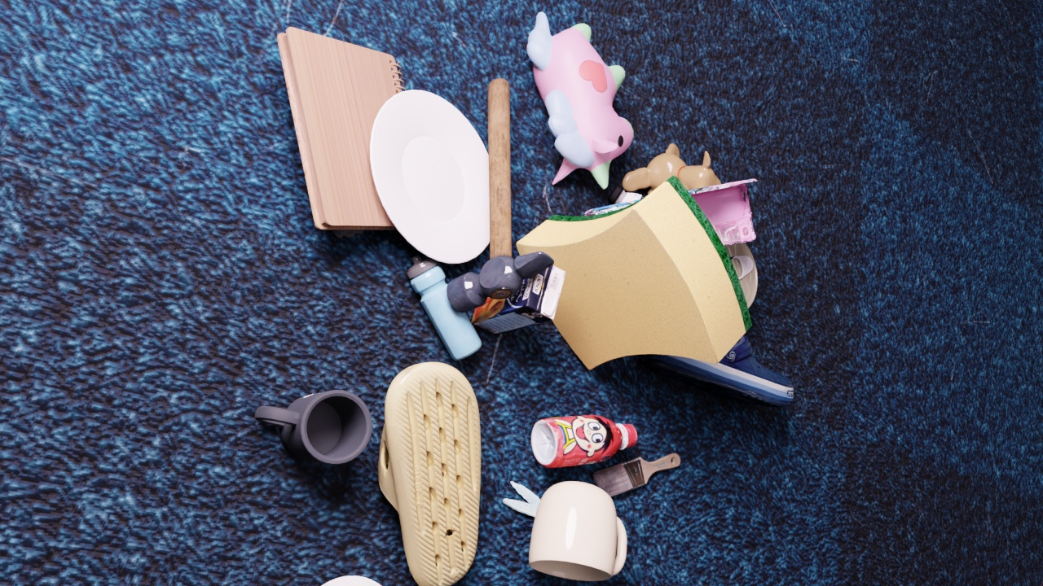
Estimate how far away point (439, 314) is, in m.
0.849
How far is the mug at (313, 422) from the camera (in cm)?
74.7
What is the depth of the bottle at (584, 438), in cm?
93.5
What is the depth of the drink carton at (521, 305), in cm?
87.2
